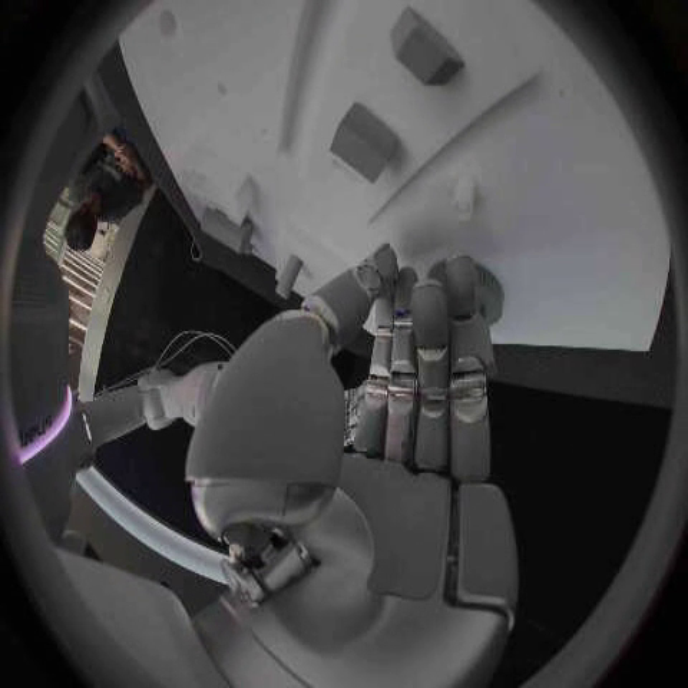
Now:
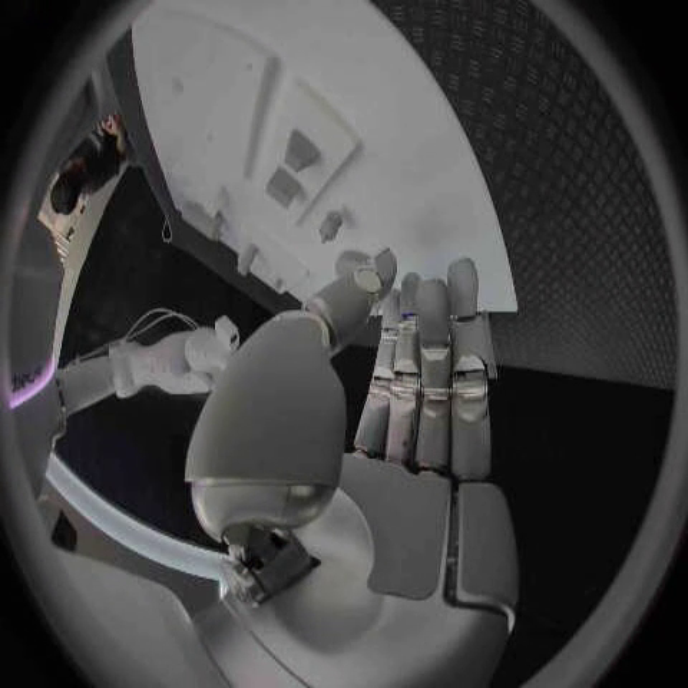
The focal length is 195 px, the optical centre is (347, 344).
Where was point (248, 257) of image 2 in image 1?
[289, 272]
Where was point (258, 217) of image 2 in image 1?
[302, 216]
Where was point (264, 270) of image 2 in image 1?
[310, 287]
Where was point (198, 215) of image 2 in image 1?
[221, 224]
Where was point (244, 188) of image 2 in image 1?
[280, 173]
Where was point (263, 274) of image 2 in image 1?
[307, 292]
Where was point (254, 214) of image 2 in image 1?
[296, 212]
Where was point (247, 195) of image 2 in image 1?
[284, 184]
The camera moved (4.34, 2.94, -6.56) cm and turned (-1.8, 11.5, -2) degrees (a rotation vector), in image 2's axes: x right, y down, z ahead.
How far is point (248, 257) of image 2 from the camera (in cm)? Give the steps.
Match in image 1: (289, 272)
Lens distortion: too large to triangulate
Depth ≈ 24.0 cm
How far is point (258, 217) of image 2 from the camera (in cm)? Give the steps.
Match in image 1: (302, 216)
Lens distortion: too large to triangulate
Depth ≈ 20.2 cm
